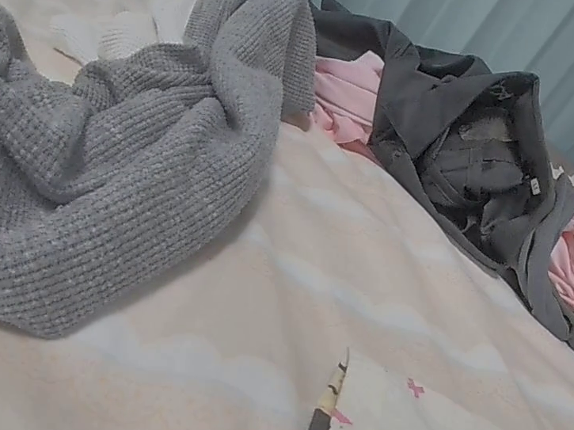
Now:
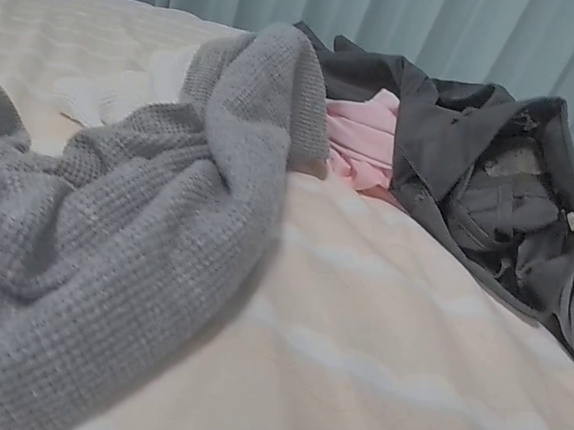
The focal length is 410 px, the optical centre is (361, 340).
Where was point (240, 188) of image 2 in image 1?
[249, 123]
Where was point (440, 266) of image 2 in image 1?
[412, 217]
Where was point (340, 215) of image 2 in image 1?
[322, 163]
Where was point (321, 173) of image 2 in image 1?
[305, 124]
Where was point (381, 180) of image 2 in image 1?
[361, 135]
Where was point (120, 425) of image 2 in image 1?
[136, 320]
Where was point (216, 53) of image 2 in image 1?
[218, 2]
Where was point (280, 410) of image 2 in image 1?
[276, 318]
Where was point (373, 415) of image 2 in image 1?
[354, 331]
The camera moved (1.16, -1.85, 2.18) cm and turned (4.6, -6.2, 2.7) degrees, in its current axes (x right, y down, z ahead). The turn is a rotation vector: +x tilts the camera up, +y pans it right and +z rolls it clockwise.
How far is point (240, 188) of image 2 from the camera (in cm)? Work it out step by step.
In image 1: (249, 123)
Lens distortion: too large to triangulate
Depth ≈ 14.7 cm
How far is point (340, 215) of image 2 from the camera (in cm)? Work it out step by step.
In image 1: (322, 163)
Lens distortion: too large to triangulate
Depth ≈ 26.0 cm
